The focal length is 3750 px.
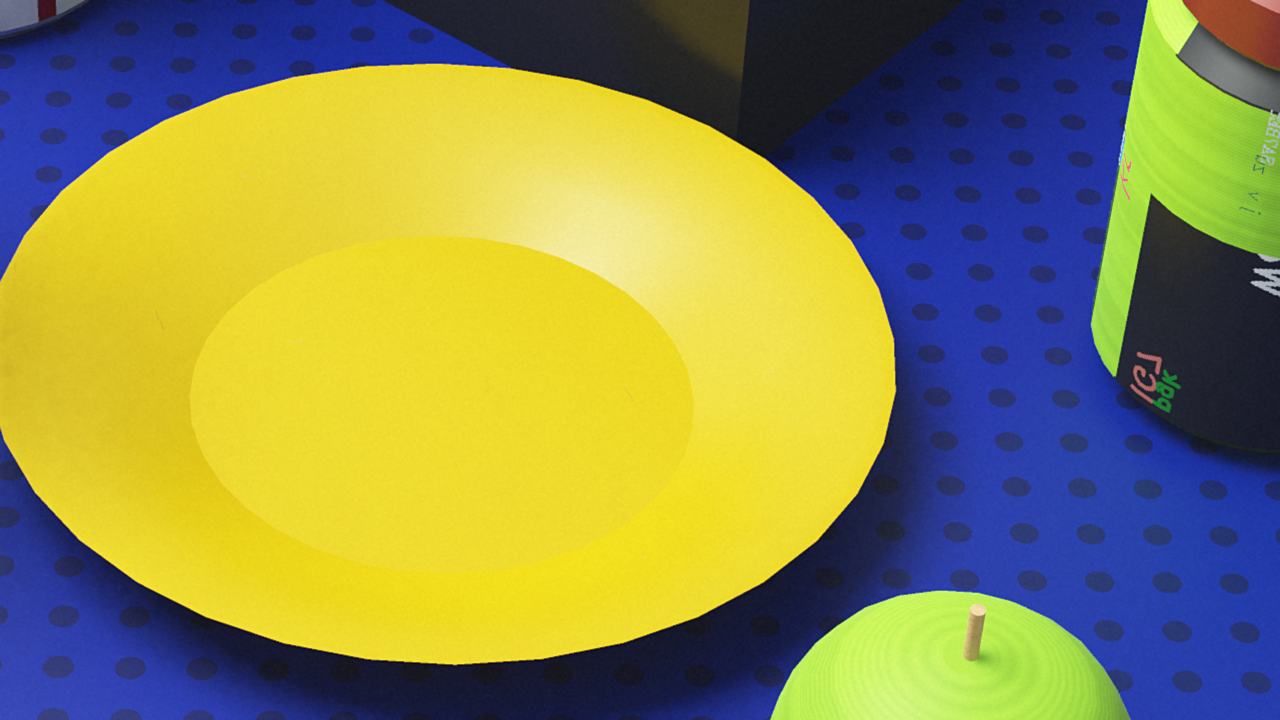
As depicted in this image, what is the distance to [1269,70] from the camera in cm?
65.1

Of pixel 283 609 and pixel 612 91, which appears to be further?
pixel 612 91

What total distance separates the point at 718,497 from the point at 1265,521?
103 mm

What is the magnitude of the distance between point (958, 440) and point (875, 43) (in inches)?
4.50

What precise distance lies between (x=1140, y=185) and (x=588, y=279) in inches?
4.38

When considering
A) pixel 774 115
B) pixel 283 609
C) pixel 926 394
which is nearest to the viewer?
pixel 283 609

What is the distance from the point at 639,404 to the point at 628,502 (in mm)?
27

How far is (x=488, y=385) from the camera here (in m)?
0.702

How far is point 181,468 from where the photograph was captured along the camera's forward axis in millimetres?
676

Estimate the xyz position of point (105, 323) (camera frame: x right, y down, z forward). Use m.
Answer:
(-0.099, -0.007, 0.697)

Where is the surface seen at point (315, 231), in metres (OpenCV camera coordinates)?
(-0.063, -0.025, 0.730)

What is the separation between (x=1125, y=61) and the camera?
79.8cm

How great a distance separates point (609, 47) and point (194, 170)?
0.091m

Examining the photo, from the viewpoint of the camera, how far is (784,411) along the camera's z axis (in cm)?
69.0

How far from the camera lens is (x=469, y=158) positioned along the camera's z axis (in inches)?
29.19

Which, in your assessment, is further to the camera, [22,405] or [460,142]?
[460,142]

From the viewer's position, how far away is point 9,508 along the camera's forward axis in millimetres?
676

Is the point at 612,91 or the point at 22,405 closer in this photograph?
the point at 22,405

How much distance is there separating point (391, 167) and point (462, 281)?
31mm

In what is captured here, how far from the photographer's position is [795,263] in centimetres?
71.7

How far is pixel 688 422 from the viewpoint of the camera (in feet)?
2.290

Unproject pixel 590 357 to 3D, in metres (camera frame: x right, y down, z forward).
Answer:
(-0.009, 0.000, 0.710)

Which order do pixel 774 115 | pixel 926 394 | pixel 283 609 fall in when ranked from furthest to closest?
pixel 774 115, pixel 926 394, pixel 283 609
